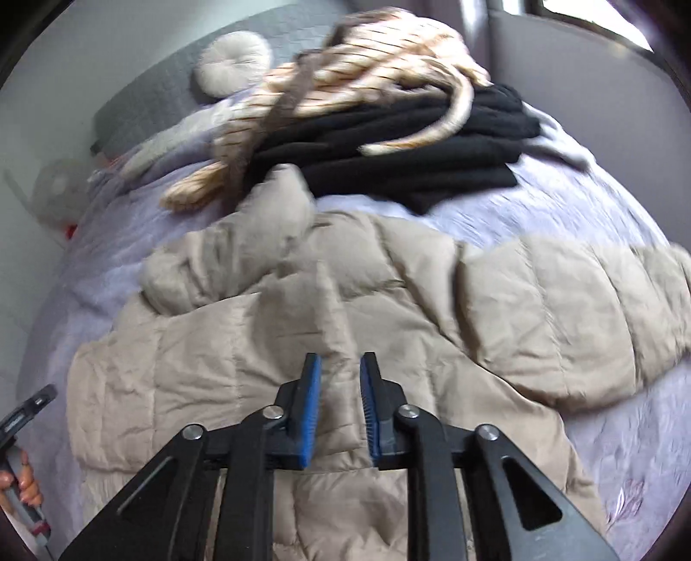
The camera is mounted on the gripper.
Which is the more distant of pixel (491,383) and pixel (398,508)?
A: pixel (398,508)
B: pixel (491,383)
B
How far is pixel (248,439) located from pixel (244,255)?
A: 17.8 cm
B: 32.3 cm
A
Range to pixel (248,439)?
A: 3.1 cm
B: 1.6 cm
C: 6.1 cm
C
nearer the camera? pixel (463,225) or pixel (244,255)
A: pixel (244,255)
B: pixel (463,225)
A
How much distance lies between pixel (348,108) and pixel (398,508), point to point?
A: 18.1 cm
B: 8.3 cm
C: 3.8 cm
D: 39.5 cm
D
Estimate the true distance between pixel (463,225) and pixel (319,128).
A: 20.1 cm
B: 9.8 cm
C: 41.4 cm
D: 85.4 cm
A
Pixel (348,108) is how far from the camera?
A: 27.7 cm
B: 13.4 cm
A
